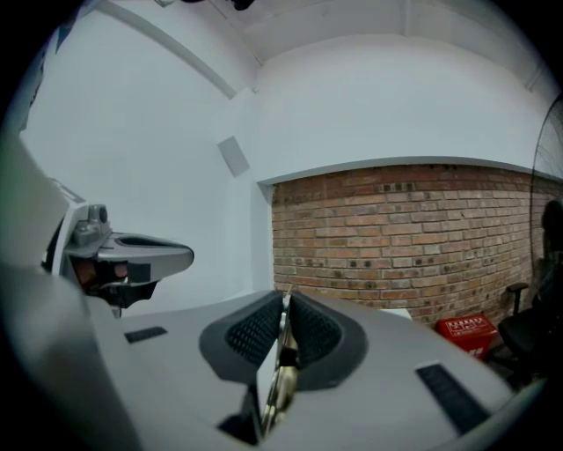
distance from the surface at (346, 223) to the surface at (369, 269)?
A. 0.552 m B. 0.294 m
B.
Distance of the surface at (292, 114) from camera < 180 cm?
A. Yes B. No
A.
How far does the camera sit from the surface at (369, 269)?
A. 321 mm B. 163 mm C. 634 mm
C.
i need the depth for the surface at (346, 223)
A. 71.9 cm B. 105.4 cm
A.
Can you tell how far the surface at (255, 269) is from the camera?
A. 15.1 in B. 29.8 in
B.
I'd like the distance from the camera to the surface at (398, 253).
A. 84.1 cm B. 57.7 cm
B.
